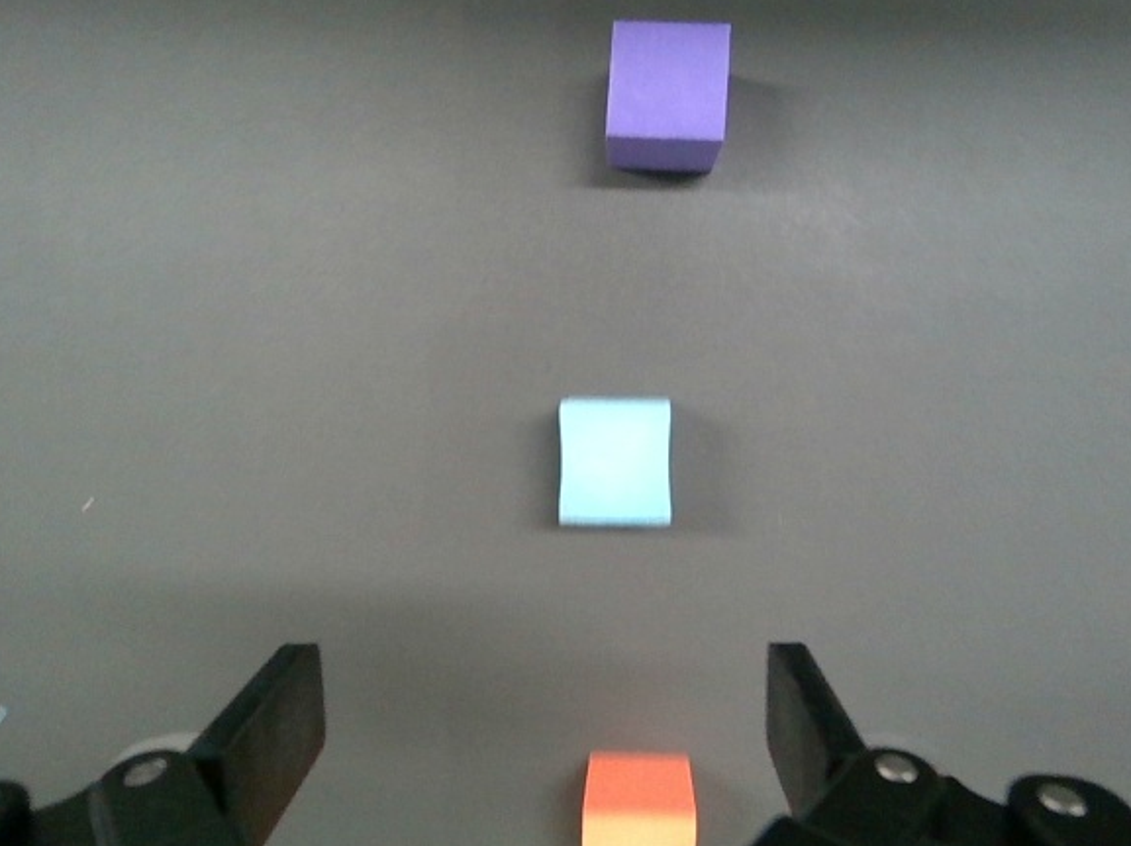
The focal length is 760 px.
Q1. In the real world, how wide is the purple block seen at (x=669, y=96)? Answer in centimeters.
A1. Maybe 6 cm.

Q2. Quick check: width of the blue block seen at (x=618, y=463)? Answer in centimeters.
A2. Just about 6 cm.

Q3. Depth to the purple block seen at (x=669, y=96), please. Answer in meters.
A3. It's 0.40 m away.

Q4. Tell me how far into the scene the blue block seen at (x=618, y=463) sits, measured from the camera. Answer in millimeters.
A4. Looks like 429 mm.

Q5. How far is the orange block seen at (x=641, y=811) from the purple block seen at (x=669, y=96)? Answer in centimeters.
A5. 38 cm or so.

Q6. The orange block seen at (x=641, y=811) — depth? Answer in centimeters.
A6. 41 cm from the camera.

